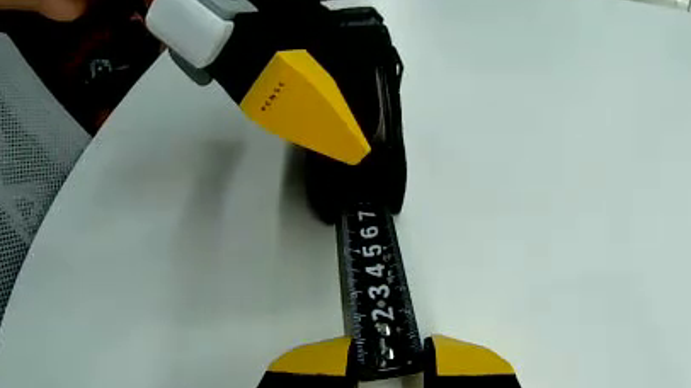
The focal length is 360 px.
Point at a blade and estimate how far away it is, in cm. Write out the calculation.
Location: (373, 274)
Edges: (344, 296), (407, 286)
Size in pixels = √((407 − 344)² + (296 − 286)²) = 64 px
Physical size ≈ 2.3 cm
Depth = focal length × physical size / size in pixels = 360 × 2.3 / 64 = 12.9 cm
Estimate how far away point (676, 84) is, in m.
0.280
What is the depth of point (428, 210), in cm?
18.3
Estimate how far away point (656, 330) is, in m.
0.117
